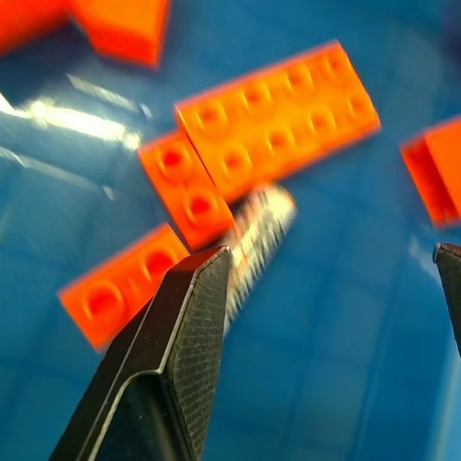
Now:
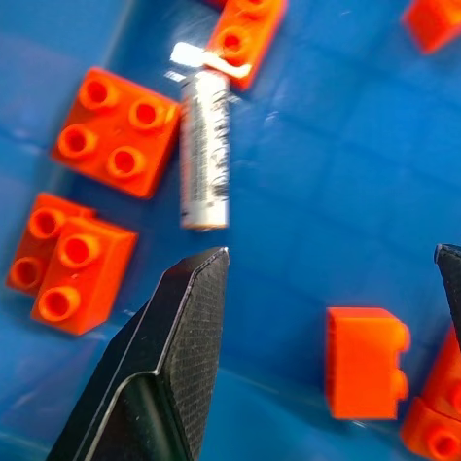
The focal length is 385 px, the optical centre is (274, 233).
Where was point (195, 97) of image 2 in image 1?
moved
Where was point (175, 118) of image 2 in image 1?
moved
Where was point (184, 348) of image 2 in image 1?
on the gripper
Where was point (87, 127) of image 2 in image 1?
moved
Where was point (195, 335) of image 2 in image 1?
on the gripper
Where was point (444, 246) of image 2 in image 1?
on the gripper
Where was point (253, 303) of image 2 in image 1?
out of view
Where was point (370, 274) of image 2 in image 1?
out of view
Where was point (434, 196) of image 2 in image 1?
out of view
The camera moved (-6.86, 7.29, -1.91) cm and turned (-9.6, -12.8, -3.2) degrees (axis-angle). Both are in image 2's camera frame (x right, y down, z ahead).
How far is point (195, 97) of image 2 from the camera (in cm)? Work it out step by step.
Match in image 1: it moved, so can't triangulate
Depth ≈ 10.6 cm
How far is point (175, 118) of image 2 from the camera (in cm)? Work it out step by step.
Match in image 1: it moved, so can't triangulate
Depth ≈ 11.2 cm
